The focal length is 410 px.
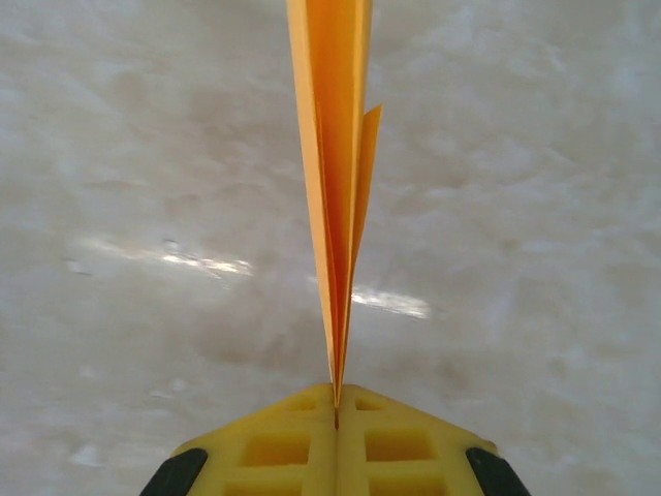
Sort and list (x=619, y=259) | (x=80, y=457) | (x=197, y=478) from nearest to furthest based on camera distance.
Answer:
(x=197, y=478)
(x=80, y=457)
(x=619, y=259)

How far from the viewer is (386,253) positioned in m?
0.234

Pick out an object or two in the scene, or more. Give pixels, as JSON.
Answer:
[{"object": "paper plane", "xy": [332, 155]}]

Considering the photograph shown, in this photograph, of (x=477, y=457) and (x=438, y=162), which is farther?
(x=438, y=162)

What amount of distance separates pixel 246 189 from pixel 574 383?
0.746 ft

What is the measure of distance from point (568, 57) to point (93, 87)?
0.934 ft

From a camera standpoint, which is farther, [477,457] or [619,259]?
[619,259]

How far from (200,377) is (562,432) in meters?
0.215

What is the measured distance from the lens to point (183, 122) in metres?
0.222

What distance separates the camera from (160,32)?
223 mm

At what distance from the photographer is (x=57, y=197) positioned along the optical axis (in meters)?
0.212

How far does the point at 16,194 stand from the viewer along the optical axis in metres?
0.209

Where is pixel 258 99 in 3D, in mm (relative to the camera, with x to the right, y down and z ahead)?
(-41, -86, 229)

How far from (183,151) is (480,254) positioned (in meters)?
0.180

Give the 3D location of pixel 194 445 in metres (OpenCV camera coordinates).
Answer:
(-0.022, 0.031, 0.066)

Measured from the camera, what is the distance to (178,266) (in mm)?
218

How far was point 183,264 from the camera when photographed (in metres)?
0.219

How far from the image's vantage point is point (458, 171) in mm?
242
